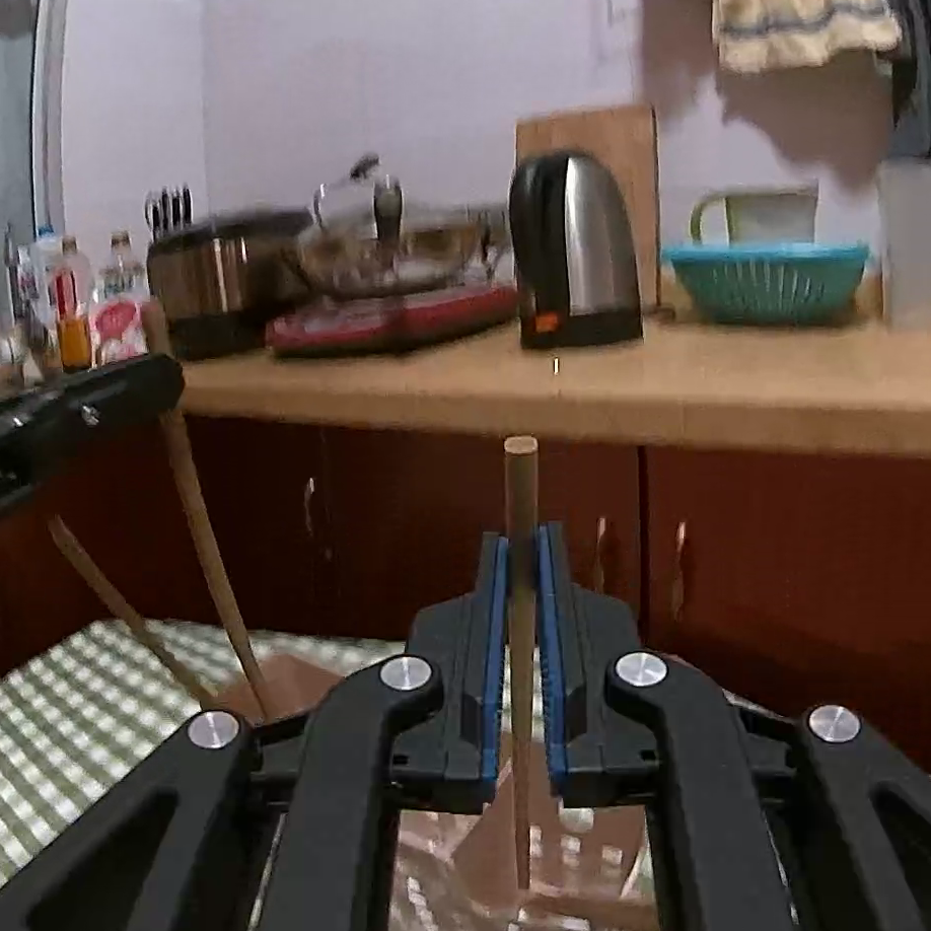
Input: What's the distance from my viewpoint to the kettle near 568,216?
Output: About 66.4 cm.
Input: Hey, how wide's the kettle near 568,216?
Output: About 14.1 cm.
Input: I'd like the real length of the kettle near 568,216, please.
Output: About 22.3 cm.
